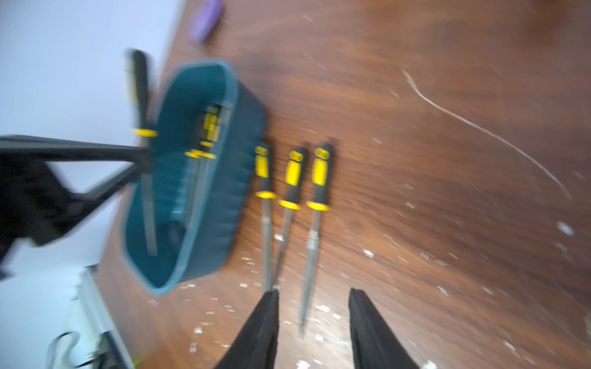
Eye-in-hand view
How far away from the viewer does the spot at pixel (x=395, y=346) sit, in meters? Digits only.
0.062

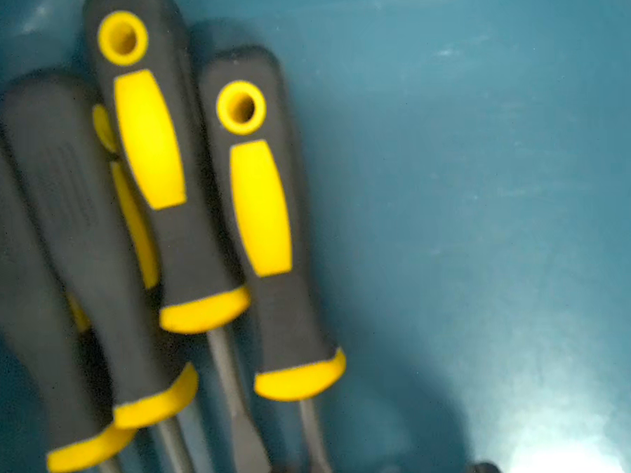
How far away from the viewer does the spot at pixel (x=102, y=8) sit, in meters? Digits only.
0.084

